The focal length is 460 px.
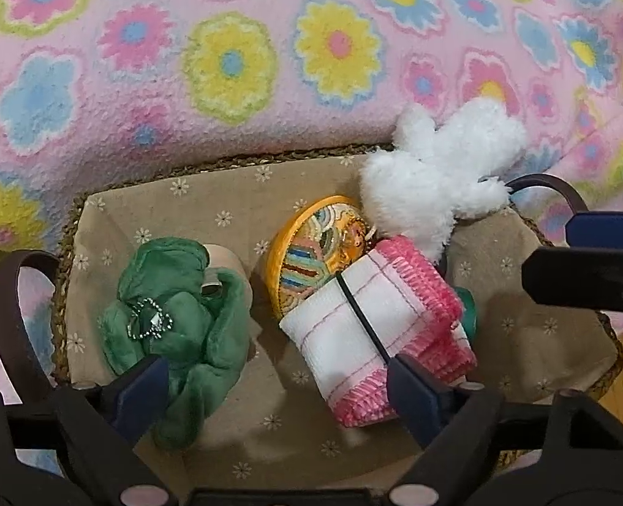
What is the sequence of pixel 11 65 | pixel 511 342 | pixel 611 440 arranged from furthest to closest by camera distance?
pixel 511 342
pixel 11 65
pixel 611 440

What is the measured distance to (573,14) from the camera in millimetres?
334

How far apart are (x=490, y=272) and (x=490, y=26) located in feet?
0.62

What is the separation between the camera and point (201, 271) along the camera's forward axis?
204 millimetres

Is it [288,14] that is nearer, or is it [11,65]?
[11,65]

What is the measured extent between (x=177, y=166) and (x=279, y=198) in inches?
2.30

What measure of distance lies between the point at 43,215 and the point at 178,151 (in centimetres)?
7.9

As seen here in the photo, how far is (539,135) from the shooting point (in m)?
0.28

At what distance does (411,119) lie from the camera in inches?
9.90

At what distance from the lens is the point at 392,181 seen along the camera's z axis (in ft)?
0.77

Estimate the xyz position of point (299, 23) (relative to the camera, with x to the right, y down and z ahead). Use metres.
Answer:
(-0.005, -0.131, 0.239)

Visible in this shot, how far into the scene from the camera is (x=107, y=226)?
21.9cm

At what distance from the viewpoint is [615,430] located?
72 mm

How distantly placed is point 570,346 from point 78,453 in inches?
8.67

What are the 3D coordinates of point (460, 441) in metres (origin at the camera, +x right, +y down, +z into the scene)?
(0.028, 0.034, 0.076)

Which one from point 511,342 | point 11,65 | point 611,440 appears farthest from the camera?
point 511,342

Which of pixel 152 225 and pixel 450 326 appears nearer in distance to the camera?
pixel 450 326

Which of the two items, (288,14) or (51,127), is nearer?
(51,127)

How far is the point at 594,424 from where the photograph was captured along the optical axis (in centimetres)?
7.7

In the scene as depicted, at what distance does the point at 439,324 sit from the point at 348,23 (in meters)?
0.18

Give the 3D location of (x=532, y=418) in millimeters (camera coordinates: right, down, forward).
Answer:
(48, 35, 86)

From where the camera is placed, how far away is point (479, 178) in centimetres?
24.3

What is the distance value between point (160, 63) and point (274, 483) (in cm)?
22.3
